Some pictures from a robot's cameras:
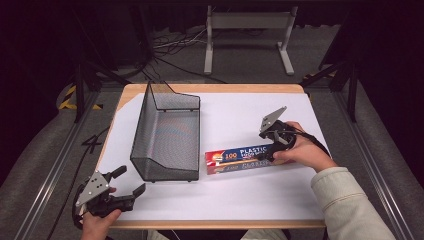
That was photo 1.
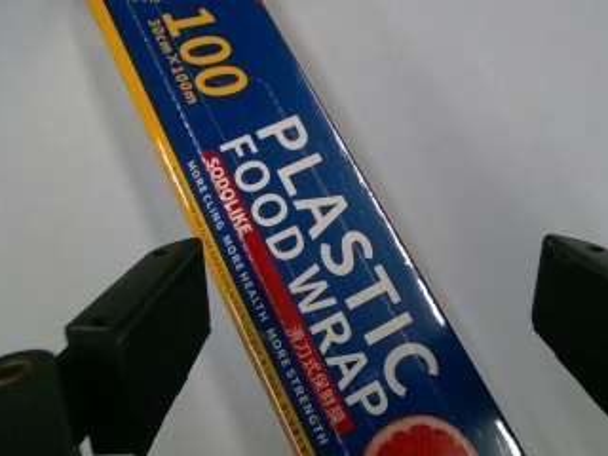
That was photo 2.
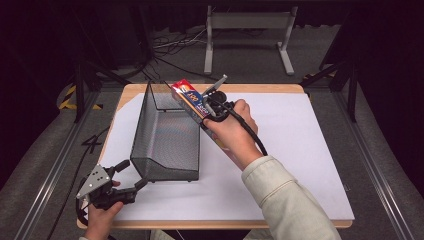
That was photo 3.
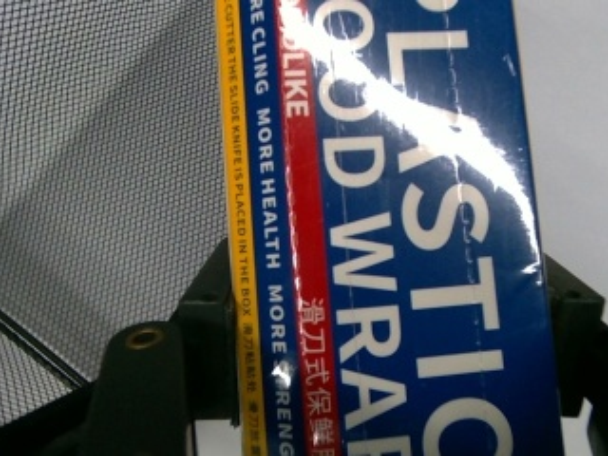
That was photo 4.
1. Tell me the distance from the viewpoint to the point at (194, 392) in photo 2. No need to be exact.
16 cm
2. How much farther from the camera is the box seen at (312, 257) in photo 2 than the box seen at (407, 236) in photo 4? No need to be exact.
4 cm
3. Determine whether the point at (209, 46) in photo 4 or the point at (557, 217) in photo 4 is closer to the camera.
The point at (557, 217) in photo 4
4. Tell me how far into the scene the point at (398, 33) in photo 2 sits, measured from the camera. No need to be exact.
20 cm
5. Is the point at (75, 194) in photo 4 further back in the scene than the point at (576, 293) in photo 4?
Yes
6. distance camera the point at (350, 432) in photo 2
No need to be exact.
10 cm
